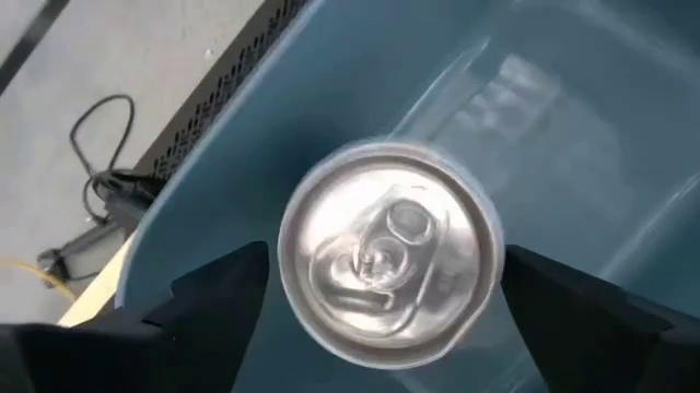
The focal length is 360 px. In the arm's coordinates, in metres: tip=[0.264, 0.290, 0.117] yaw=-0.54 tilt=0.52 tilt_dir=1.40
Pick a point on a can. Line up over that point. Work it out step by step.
Can: at (389, 245)
Spot straight below the gripper: (386, 261)
Offset right in the picture ≈ 0.003 m
Offset up in the picture ≈ 0.005 m
Picture right, in the arm's axes = (cos(yaw), sin(yaw)) = (cos(-0.54), sin(-0.54)) = (0.858, -0.514)
Picture up, in the arm's axes = (-sin(yaw), cos(yaw)) = (0.514, 0.858)
Move = offset right × picture right + offset up × picture up = 0.003 × (0.858, -0.514) + 0.005 × (0.514, 0.858) = (0.005, 0.003) m
Target = tip + move = (0.264, 0.290) + (0.005, 0.003) = (0.269, 0.293) m
Distance to move = √(0.005² + 0.003²) = 0.006 m
Already lined up (within 0.02 m)? 0.006 < 0.02, so yes
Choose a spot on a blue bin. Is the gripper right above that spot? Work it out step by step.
Blue bin: at (545, 86)
Spot straight below the gripper: (386, 261)
Offset right in the picture ≈ 0.081 m
Offset up in the picture ≈ 0.094 m
Picture right, in the arm's axes = (cos(yaw), sin(yaw)) = (cos(-0.54), sin(-0.54)) = (0.858, -0.514)
Picture up, in the arm's axes = (-sin(yaw), cos(yaw)) = (0.514, 0.858)
Move = offset right × picture right + offset up × picture up = 0.081 × (0.858, -0.514) + 0.094 × (0.514, 0.858) = (0.118, 0.039) m
Target = tip + move = (0.264, 0.290) + (0.118, 0.039) = (0.382, 0.329) m
Distance to move = √(0.118² + 0.039²) = 0.124 m
Lined up (within 0.02 m)? 0.124 ≥ 0.02, so no
